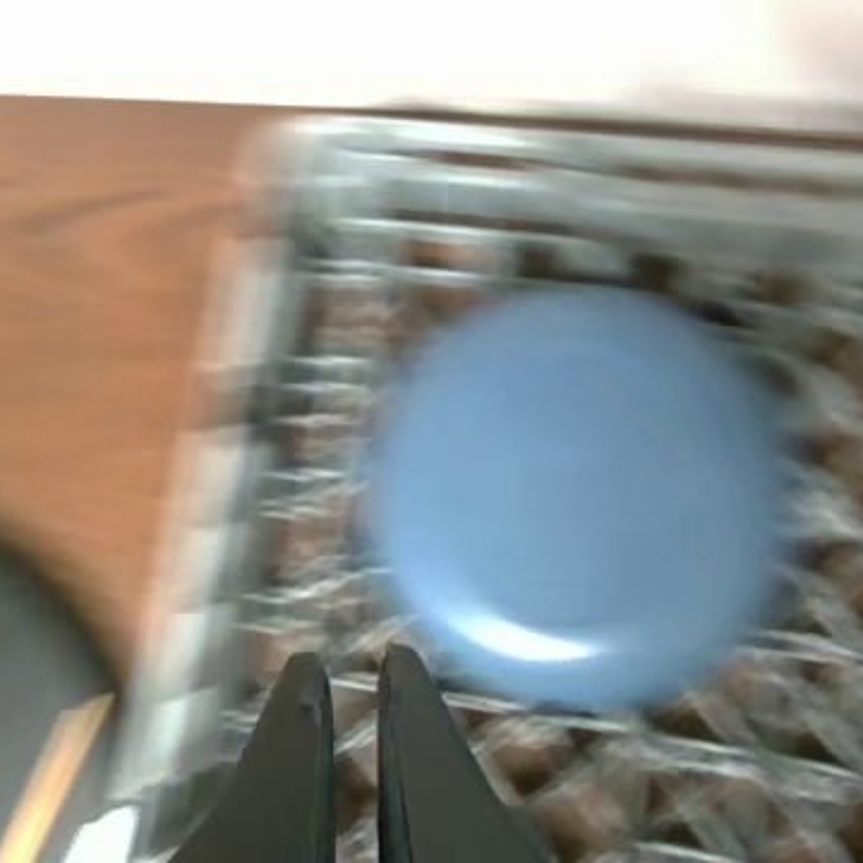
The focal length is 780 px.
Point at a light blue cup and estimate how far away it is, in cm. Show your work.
Location: (571, 514)
Opposite edges: (562, 704), (584, 289)
Size in the image = sqrt((584 - 562)**2 + (704 - 289)**2) = 416 px
True size ~ 17.7 cm
Depth = focal length * true size / size in the image = 780 * 17.7 / 416 = 33.2 cm
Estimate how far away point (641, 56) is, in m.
0.412
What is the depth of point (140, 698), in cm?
43.5
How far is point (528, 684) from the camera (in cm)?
32.4
